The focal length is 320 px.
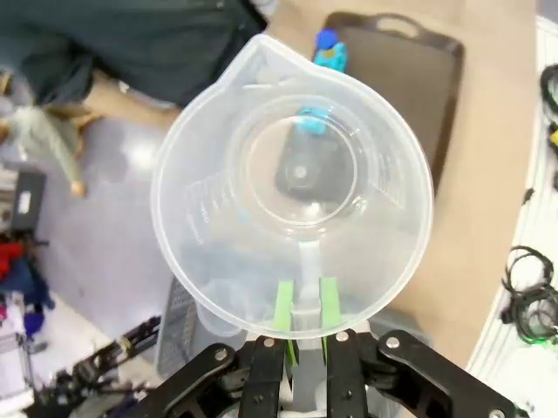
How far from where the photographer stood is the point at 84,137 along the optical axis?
2016 millimetres

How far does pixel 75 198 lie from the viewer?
6.671 feet

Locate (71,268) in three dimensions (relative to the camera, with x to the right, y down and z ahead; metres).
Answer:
(-1.621, 0.425, 2.055)

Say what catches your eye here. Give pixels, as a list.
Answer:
- measuring beaker (227, 218)

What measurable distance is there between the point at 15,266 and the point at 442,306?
2873mm

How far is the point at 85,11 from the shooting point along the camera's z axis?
37.8 centimetres

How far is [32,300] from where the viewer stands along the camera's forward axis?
2.080 metres

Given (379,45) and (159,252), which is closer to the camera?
(379,45)

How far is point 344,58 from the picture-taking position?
0.548m

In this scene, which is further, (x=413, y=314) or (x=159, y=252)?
(x=159, y=252)

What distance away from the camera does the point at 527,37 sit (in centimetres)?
45.3

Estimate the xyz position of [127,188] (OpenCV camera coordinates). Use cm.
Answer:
(-97.9, -16.3, 186.9)

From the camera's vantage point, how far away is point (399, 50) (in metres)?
0.537

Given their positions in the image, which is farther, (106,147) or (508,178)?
(106,147)

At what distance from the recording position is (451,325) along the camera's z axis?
0.514 metres

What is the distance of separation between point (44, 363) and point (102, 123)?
2424mm

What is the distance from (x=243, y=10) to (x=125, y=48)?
291 mm

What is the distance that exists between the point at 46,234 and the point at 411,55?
2.803 meters
